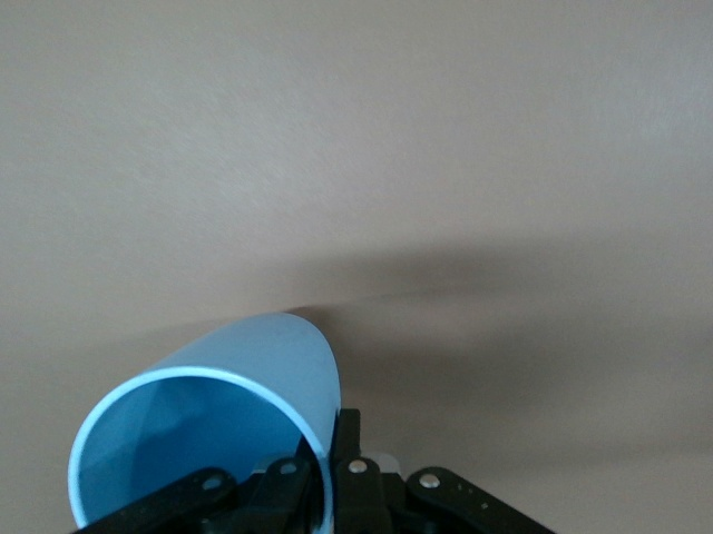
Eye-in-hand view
The estimated distance from pixel x=213, y=296 to the blue cup at pixel x=212, y=417 is 83 mm.
Of the blue cup at pixel x=212, y=417 and pixel x=472, y=209, the one nearer the lens is the blue cup at pixel x=212, y=417.
A string stretched from pixel x=442, y=152 to pixel x=433, y=88 would measure 36 mm.
The depth at pixel x=442, y=152 is 247 mm.
The distance between the lens and pixel x=433, y=88 is 241 mm.
In this image, the depth of pixel x=213, y=296 is roughly 259 mm.
The distance from pixel x=472, y=209 to pixel x=557, y=110 is 73 mm.
